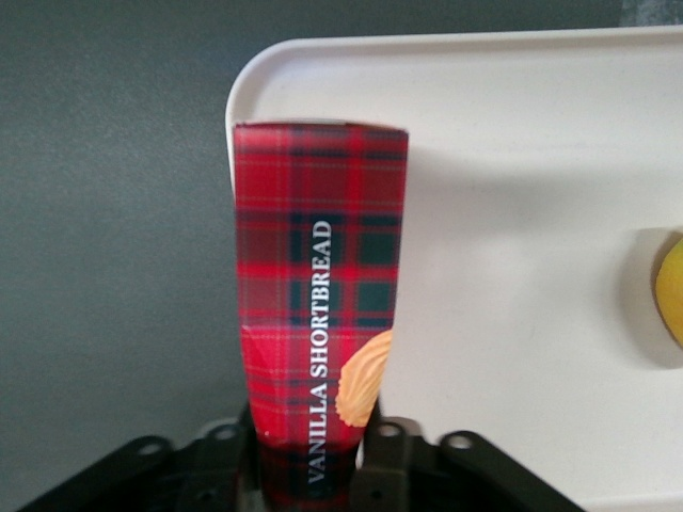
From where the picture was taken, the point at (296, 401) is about 10.6 centimeters away.
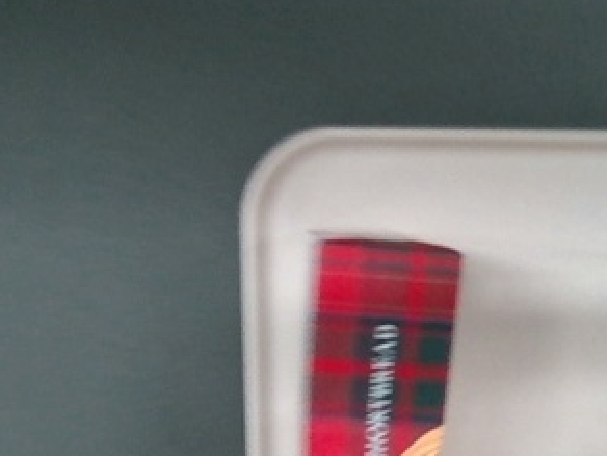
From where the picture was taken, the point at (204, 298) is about 32.4 centimeters away.
